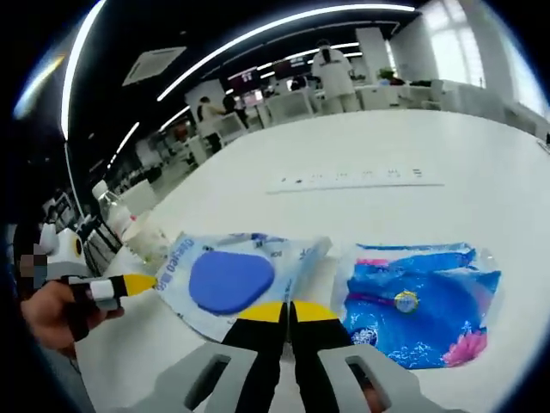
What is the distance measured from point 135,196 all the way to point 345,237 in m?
1.907

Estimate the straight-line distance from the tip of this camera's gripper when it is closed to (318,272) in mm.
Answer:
40

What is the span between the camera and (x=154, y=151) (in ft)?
12.964

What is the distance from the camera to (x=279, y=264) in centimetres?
16.4

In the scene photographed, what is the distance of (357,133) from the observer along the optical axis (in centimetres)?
42.5

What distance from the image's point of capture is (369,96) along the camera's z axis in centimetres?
210.9

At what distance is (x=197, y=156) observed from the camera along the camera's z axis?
11.949 feet

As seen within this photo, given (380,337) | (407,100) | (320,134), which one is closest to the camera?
(380,337)

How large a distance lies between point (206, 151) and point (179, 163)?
1.104 m

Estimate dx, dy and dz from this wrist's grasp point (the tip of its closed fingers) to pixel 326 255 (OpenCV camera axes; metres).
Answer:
(0.031, -0.015, 0.046)

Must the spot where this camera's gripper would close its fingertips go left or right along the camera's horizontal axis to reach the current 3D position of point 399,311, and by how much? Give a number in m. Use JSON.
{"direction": "right", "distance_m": 0.068}

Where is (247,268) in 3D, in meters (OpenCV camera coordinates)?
(-0.037, 0.054, 0.173)

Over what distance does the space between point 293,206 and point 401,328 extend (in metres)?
0.206

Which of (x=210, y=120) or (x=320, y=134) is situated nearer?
(x=320, y=134)

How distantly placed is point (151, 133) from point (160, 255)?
556.3 cm

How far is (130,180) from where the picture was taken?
3.524 metres

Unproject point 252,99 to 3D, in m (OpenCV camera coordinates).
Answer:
(-0.598, -2.186, 2.901)

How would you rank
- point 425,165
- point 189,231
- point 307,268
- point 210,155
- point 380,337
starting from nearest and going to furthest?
1. point 380,337
2. point 307,268
3. point 425,165
4. point 189,231
5. point 210,155

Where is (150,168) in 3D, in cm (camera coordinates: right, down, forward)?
(-372.7, -131.0, 396.8)

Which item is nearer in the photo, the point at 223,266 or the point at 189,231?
the point at 223,266

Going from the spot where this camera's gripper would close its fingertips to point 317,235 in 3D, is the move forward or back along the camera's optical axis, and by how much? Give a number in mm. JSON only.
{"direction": "forward", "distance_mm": 74}

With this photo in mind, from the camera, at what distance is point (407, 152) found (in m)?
0.278

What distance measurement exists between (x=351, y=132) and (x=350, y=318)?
0.469 m

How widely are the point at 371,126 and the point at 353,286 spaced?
51.3 cm

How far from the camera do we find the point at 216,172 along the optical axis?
528 mm

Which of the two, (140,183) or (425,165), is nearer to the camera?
(425,165)

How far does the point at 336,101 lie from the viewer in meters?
2.140
